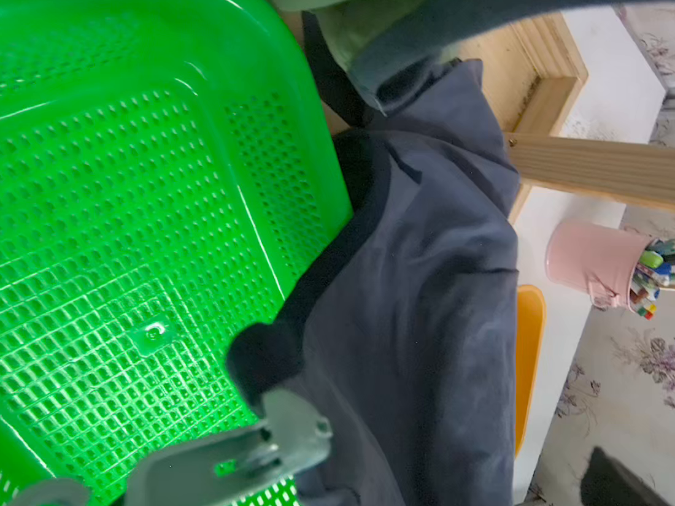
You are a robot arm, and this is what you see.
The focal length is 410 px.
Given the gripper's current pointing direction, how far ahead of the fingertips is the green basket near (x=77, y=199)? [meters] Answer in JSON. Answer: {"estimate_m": 0.174}
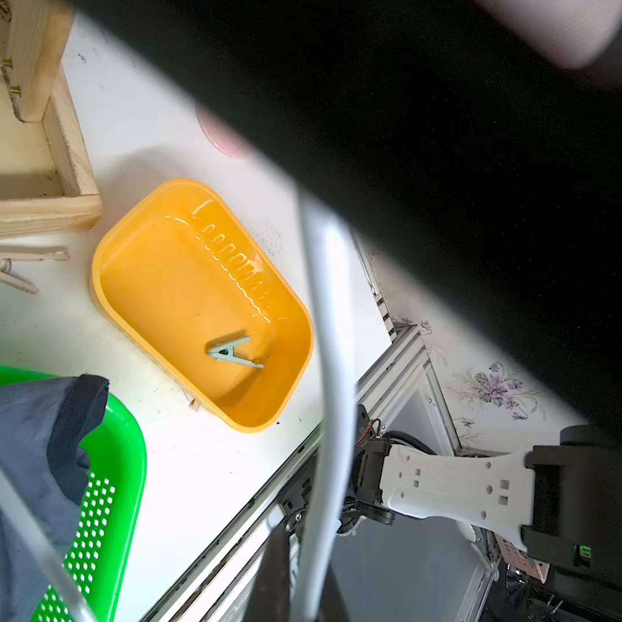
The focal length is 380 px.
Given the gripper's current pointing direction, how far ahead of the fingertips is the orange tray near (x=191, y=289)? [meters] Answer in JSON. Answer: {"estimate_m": 0.348}
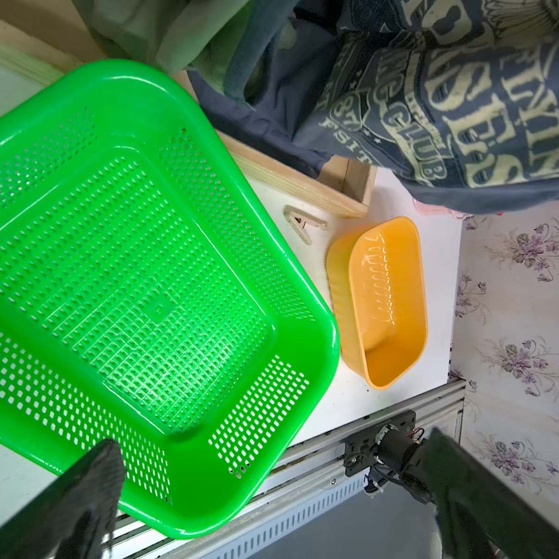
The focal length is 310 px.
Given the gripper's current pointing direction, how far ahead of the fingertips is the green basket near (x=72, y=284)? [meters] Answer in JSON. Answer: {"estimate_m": 0.212}
